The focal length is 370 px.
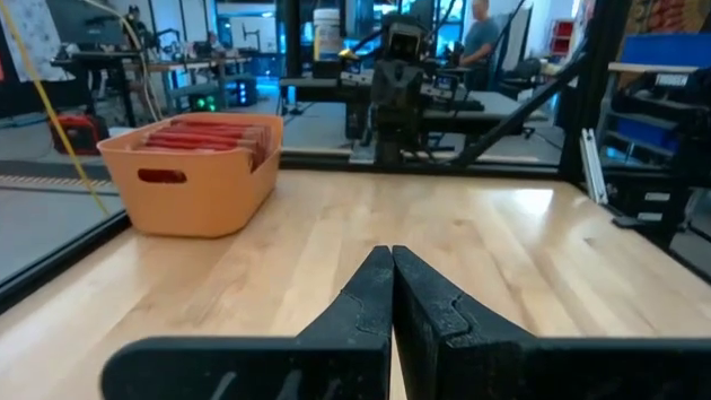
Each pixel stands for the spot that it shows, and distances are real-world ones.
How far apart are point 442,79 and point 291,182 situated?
0.324 meters

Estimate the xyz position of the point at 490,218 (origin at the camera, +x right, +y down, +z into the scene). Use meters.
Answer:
(0.205, 0.028, 0.553)

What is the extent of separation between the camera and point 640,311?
355 millimetres

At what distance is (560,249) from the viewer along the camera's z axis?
470mm

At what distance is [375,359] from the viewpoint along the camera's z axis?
3.5 centimetres

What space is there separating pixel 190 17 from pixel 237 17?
1.972 feet

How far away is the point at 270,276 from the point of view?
0.405 m

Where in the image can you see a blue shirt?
(481,33)

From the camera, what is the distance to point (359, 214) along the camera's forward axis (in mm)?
564

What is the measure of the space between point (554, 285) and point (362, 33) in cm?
103.3

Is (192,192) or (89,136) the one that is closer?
(192,192)

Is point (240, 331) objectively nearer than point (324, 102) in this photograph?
Yes

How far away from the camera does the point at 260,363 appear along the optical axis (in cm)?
3.5

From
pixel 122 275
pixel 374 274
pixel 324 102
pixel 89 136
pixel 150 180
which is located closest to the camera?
pixel 374 274

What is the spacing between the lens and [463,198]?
0.631 metres

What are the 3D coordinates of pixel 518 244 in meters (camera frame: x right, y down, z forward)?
(0.215, 0.059, 0.479)

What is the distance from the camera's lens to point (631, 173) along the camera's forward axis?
2.360 feet

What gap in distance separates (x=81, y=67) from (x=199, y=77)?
1.383m
